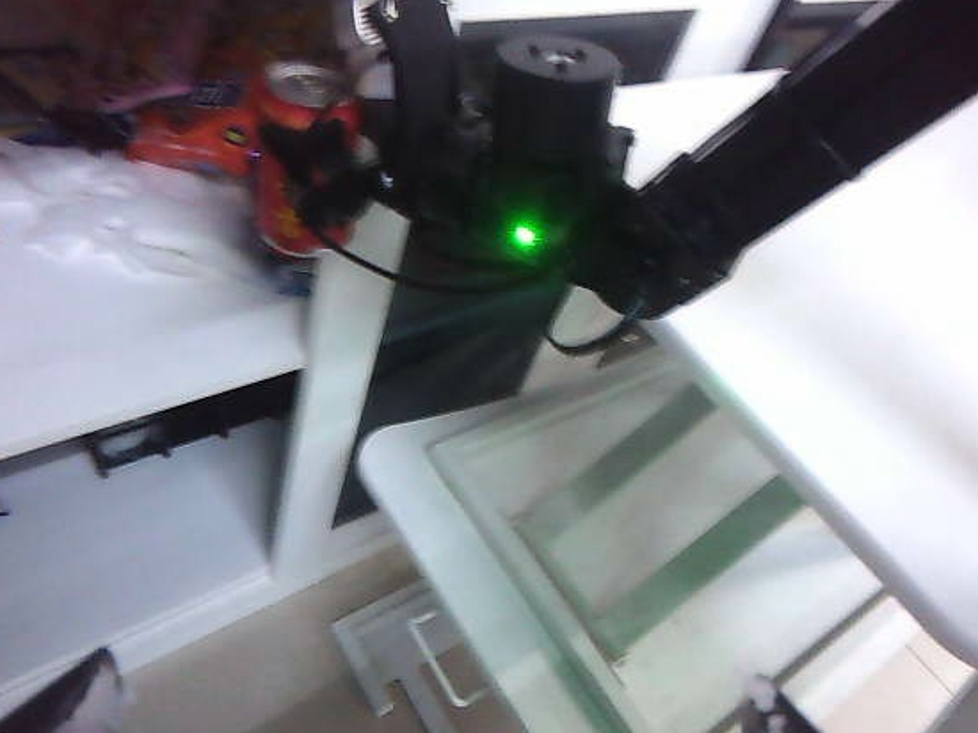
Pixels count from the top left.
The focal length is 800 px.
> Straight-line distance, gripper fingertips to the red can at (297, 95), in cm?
The gap is 44.9 centimetres.
